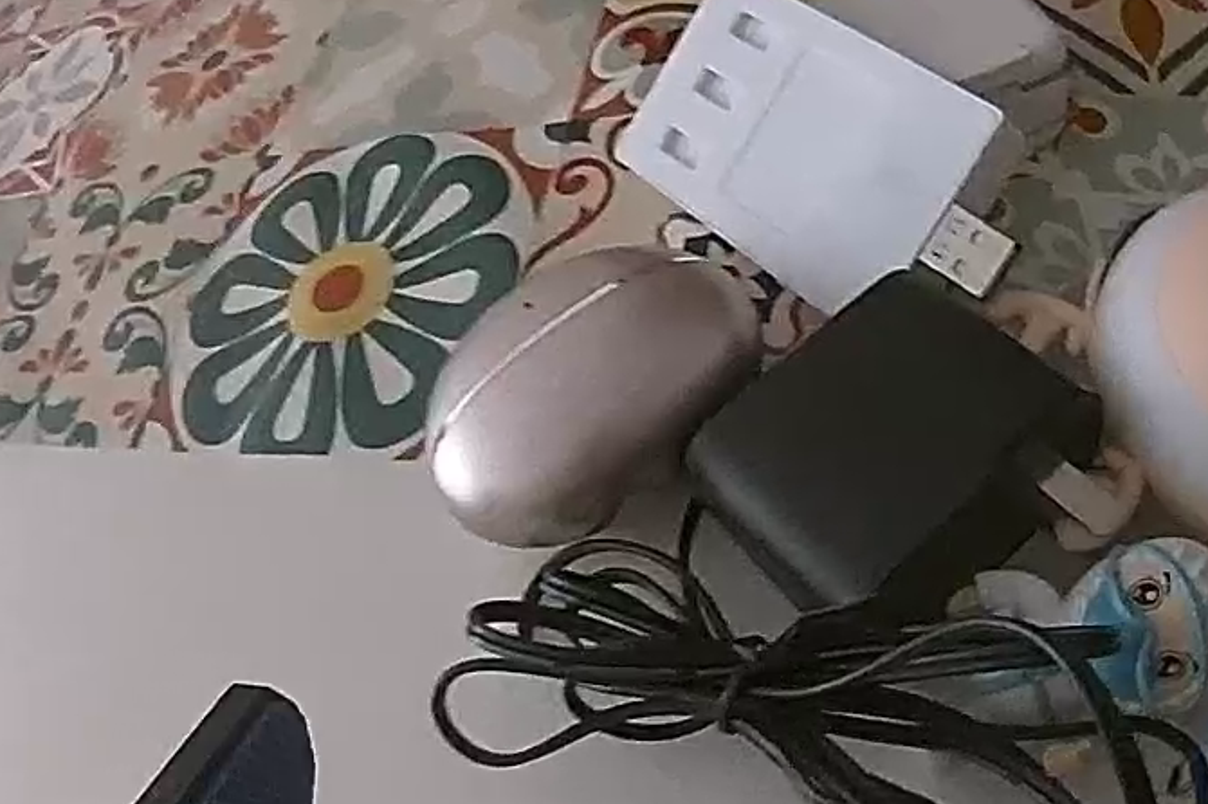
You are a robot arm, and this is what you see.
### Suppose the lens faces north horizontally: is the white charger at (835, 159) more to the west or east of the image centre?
East

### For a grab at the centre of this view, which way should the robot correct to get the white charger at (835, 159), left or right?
Right

